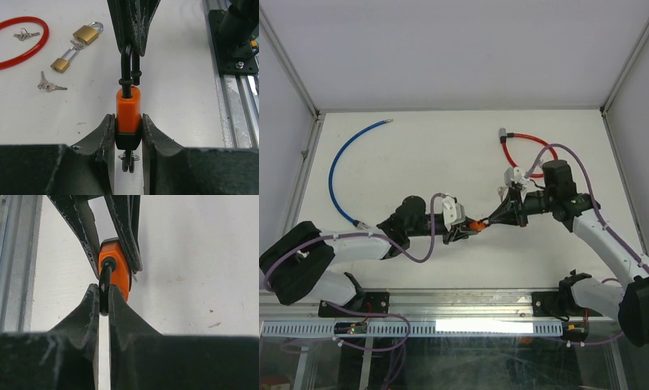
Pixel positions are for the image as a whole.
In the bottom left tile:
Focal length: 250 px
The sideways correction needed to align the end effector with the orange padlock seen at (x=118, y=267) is 0.9 cm right.
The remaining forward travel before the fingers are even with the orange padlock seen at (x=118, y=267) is 2.8 cm.
